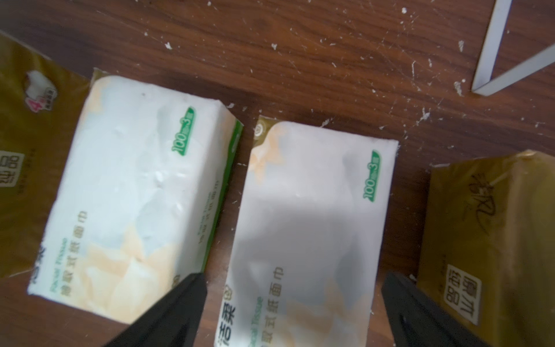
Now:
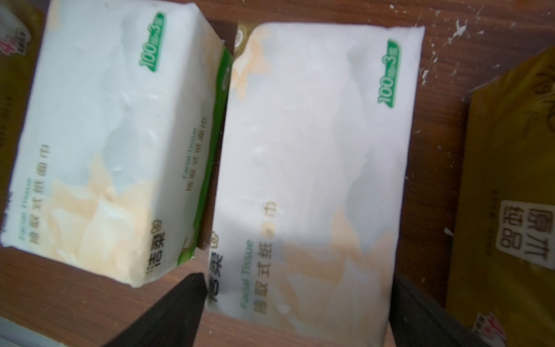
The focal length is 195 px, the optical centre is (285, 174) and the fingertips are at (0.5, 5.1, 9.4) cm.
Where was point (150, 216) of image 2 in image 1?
[172, 273]
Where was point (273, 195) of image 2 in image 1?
[280, 263]
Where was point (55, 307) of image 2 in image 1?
[56, 340]
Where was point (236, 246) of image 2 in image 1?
[248, 301]
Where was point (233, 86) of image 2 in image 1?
[252, 168]
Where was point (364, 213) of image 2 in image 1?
[349, 281]
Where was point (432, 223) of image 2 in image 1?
[401, 269]
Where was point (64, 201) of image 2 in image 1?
[98, 261]
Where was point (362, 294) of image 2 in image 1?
[345, 342]
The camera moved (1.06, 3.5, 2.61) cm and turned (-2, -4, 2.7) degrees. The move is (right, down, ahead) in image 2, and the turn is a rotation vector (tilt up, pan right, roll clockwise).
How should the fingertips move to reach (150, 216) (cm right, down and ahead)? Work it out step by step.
In image 1: (172, 273)
Lens distortion: small, but non-square pixels can throw off triangulation
Depth ≈ 9.4 cm
Right of the camera = (x − centre x) × depth / focal length = (150 − 285) × 9.4 / 195 = -6.5 cm
Down from the camera = (y − centre y) × depth / focal length = (216 − 174) × 9.4 / 195 = 2.0 cm
Offset = (right, down, depth) − fingertips = (-6.5, 2.0, 9.4) − (0.5, 5.1, 9.4) = (-7.0, -3.1, 0.0) cm
Between the fingers? no
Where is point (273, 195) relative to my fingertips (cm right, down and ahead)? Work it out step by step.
In image 1: (280, 263)
Lens distortion: small, but non-square pixels can throw off triangulation
Depth ≈ 8.6 cm
Right of the camera = (x − centre x) × depth / focal length = (273 − 285) × 8.6 / 195 = -0.5 cm
Down from the camera = (y − centre y) × depth / focal length = (195 − 174) × 8.6 / 195 = 0.9 cm
Offset = (right, down, depth) − fingertips = (-0.5, 0.9, 8.6) − (0.5, 5.1, 9.4) = (-1.0, -4.2, -0.8) cm
Between the fingers? no
